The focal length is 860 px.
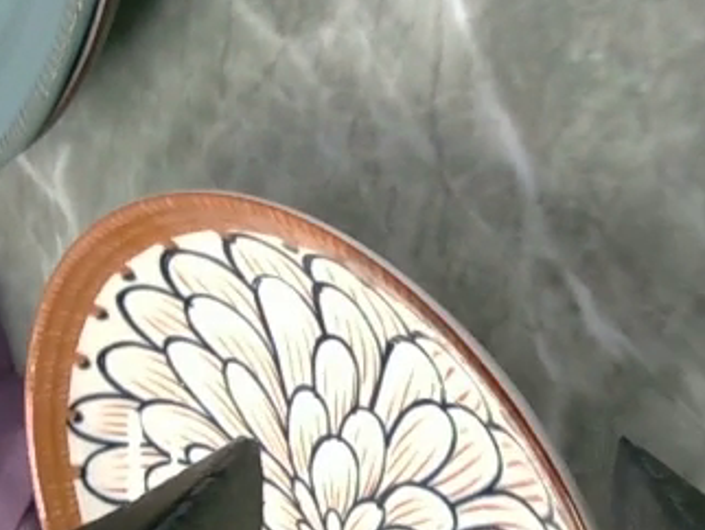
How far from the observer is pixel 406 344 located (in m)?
0.194

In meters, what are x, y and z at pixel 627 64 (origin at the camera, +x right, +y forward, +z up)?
(0.051, 0.160, 0.037)

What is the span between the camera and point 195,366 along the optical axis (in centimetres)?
24.5

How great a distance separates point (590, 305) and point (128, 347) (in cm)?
13.7

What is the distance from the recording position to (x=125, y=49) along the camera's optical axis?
26.0 centimetres

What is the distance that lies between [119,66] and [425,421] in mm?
141

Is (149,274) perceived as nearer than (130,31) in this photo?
Yes

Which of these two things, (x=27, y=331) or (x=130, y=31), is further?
(x=27, y=331)

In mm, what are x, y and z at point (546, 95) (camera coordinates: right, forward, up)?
(39, 173, 34)

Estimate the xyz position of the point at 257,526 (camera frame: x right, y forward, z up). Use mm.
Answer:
(-16, 145, -44)

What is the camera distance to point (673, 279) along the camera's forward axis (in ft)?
0.530

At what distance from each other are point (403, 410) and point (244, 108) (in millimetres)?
90

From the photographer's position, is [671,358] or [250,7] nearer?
[671,358]

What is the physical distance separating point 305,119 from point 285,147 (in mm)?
11

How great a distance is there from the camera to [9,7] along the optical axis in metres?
0.254

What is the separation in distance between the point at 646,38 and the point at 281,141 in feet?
0.328

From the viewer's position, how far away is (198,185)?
0.252 metres

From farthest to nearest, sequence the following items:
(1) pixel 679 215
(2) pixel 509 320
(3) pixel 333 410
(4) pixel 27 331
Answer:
(4) pixel 27 331 > (3) pixel 333 410 > (2) pixel 509 320 > (1) pixel 679 215

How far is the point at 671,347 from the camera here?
0.538ft

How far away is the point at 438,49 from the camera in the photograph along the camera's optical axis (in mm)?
189

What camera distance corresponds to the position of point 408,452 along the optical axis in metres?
0.205

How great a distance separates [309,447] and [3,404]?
16.0cm

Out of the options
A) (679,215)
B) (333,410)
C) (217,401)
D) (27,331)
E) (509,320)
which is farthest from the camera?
(27,331)
